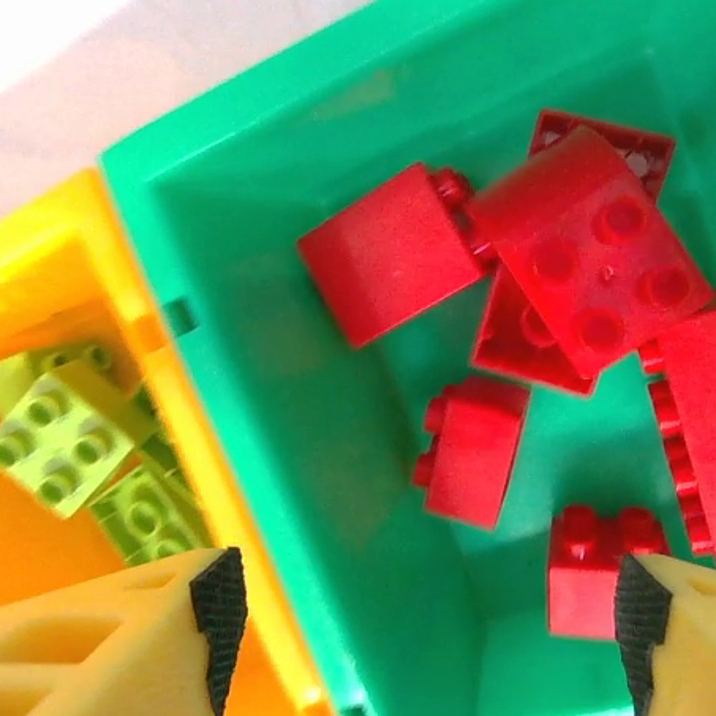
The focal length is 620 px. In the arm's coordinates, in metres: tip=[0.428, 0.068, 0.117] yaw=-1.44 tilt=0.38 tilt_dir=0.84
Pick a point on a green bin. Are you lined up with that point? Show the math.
Green bin: at (315, 438)
Where the gripper would land: (495, 446)
Gap right in the picture ~ -0.036 m
Gap up in the picture ~ 0.008 m
Picture right, in the arm's axes = (cos(yaw), sin(yaw)) = (cos(-1.44), sin(-1.44)) = (0.130, -0.991)
Picture up, in the arm's axes = (-sin(yaw), cos(yaw)) = (0.991, 0.130)
Move = gap right * picture right + gap up * picture up = -0.036 * (0.130, -0.991) + 0.008 * (0.991, 0.130) = (0.003, 0.037) m
Target = tip + move = (0.428, 0.068) + (0.003, 0.037) = (0.431, 0.105) m
Distance to move = sqrt(0.003**2 + 0.037**2) = 0.037 m
Lined up (within 0.02 m)? 0.037 >= 0.02, so no
